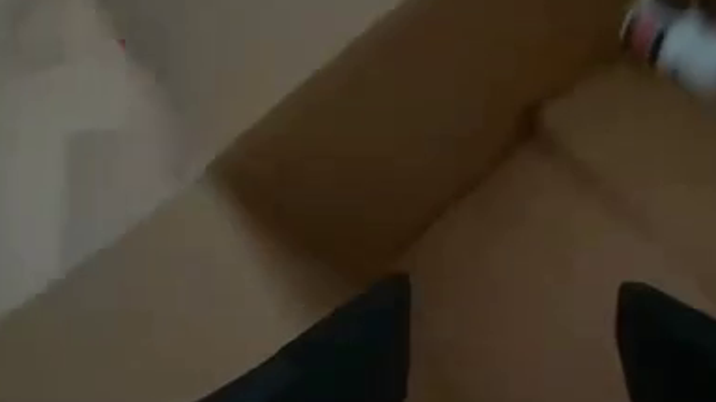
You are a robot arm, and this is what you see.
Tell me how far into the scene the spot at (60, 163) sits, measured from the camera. 456 millimetres
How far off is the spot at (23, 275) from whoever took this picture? 414 millimetres
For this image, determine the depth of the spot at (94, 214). 435 millimetres
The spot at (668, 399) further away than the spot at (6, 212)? no
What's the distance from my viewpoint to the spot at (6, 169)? 454 millimetres
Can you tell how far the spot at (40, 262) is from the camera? 419 millimetres
